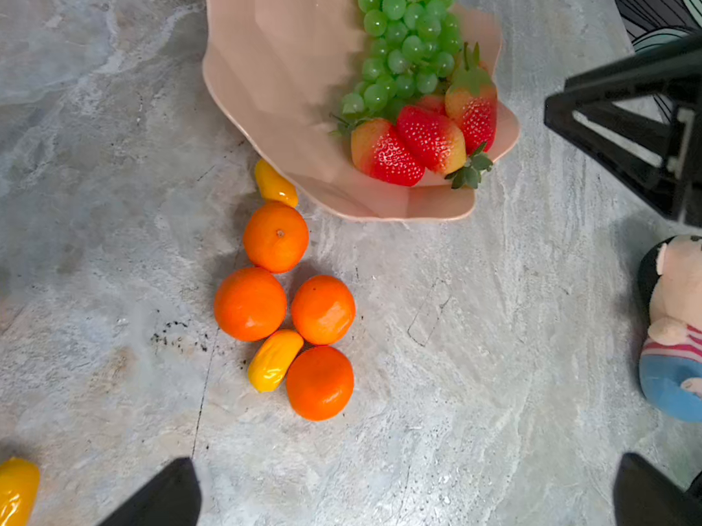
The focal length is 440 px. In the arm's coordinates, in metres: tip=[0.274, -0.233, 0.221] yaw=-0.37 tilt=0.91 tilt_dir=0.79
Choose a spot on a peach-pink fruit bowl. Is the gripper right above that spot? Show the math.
Peach-pink fruit bowl: at (285, 44)
Spot straight below the gripper: (250, 426)
Gap right in the picture ≈ -0.004 m
Gap up in the picture ≈ 0.257 m
Picture right, in the arm's axes = (cos(yaw), sin(yaw)) = (cos(-0.37), sin(-0.37)) = (0.932, -0.362)
Picture up, in the arm's axes = (-sin(yaw), cos(yaw)) = (0.362, 0.932)
Move = gap right · picture right + gap up · picture up = -0.004 · (0.932, -0.362) + 0.257 · (0.362, 0.932) = (0.089, 0.241) m
Goal = tip + move = (0.274, -0.233) + (0.089, 0.241) = (0.363, 0.008) m
Distance to move = √(0.089² + 0.241²) = 0.257 m
Lined up (within 0.02 m)? 0.257 ≥ 0.02, so no
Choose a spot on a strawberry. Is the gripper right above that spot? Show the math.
Strawberry: at (385, 160)
Spot straight below the gripper: (250, 426)
Gap right in the picture ≈ 0.070 m
Gap up in the picture ≈ 0.168 m
Picture right, in the arm's axes = (cos(yaw), sin(yaw)) = (cos(-0.37), sin(-0.37)) = (0.932, -0.362)
Picture up, in the arm's axes = (-sin(yaw), cos(yaw)) = (0.362, 0.932)
Move = gap right · picture right + gap up · picture up = 0.070 · (0.932, -0.362) + 0.168 · (0.362, 0.932) = (0.126, 0.131) m
Goal = tip + move = (0.274, -0.233) + (0.126, 0.131) = (0.400, -0.102) m
Distance to move = √(0.126² + 0.131²) = 0.182 m
Lined up (within 0.02 m)? 0.182 ≥ 0.02, so no
